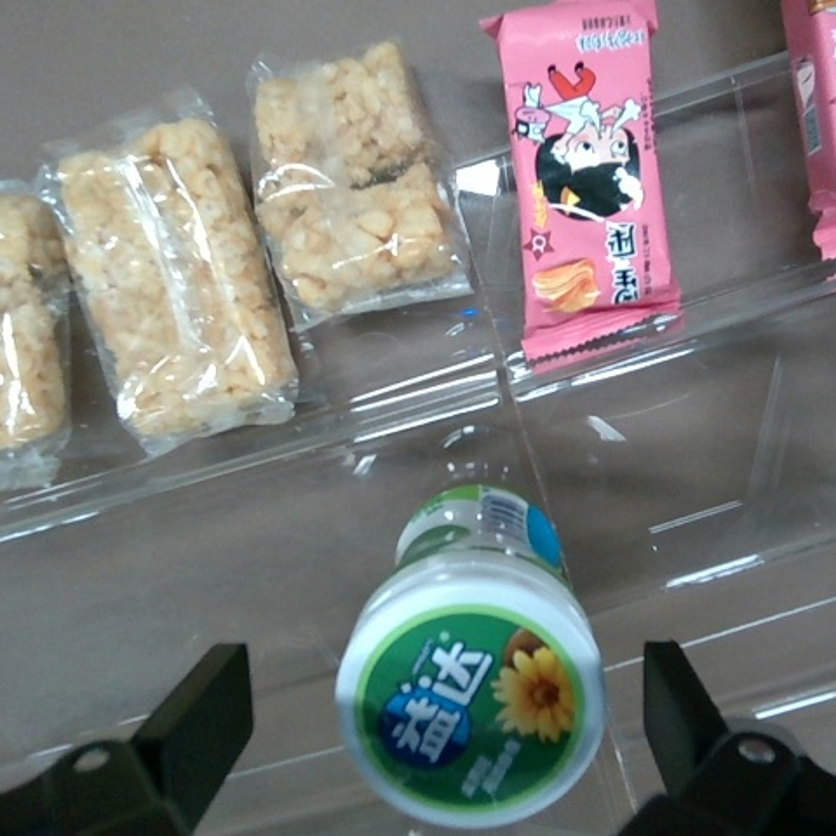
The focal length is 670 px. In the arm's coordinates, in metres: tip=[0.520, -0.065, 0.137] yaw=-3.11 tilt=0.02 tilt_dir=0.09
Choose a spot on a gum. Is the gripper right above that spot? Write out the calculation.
Gum: pixel (471, 704)
Where the gripper would land: (453, 649)
Gap right in the image ≈ 0.006 m
Gap up in the image ≈ 0.001 m
Image right, in the arm's axes = (cos(yaw), sin(yaw)) = (cos(-3.11), sin(-3.11)) = (-1.000, -0.032)
Image up, in the arm's axes = (-sin(yaw), cos(yaw)) = (0.032, -1.000)
Move = gap right × image right + gap up × image up = 0.006 × (-1.000, -0.032) + 0.001 × (0.032, -1.000) = (-0.006, -0.001) m
Goal = tip + move = (0.520, -0.065) + (-0.006, -0.001) = (0.514, -0.066) m
Distance to move = √((-0.006)² + (-0.001)²) = 0.006 m
Lined up (within 0.02 m)? 0.006 < 0.02, so yes
